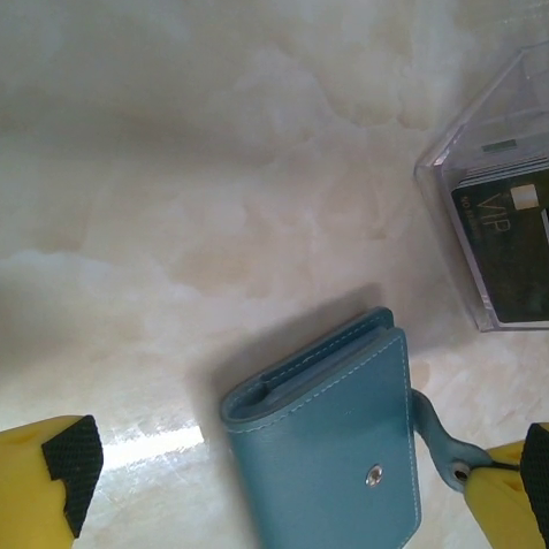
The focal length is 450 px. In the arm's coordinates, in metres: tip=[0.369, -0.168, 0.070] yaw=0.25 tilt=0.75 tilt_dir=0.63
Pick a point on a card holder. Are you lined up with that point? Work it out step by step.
Card holder: at (319, 427)
Where the gripper would land if lowered vertically: (190, 363)
Gap right in the image ≈ 0.033 m
Gap up in the image ≈ -0.024 m
Image right, in the arm's axes = (cos(yaw), sin(yaw)) = (cos(0.25), sin(0.25)) = (0.969, 0.247)
Image up, in the arm's axes = (-sin(yaw), cos(yaw)) = (-0.247, 0.969)
Move = gap right × image right + gap up × image up = 0.033 × (0.969, 0.247) + (-0.024) × (-0.247, 0.969) = (0.038, -0.015) m
Target = tip + move = (0.369, -0.168) + (0.038, -0.015) = (0.407, -0.183) m
Distance to move = √(0.038² + (-0.015)²) = 0.041 m
Lined up (within 0.02 m)? 0.041 ≥ 0.02, so no
